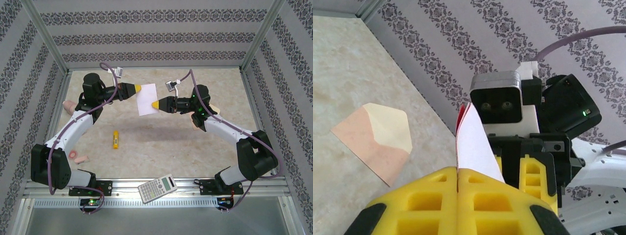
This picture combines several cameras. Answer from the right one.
With respect to the gripper, is the envelope near (374, 143) located on the left or on the right?
left

Along the viewing direction, how far away is the envelope near (374, 143)? Answer in inches.
19.6in

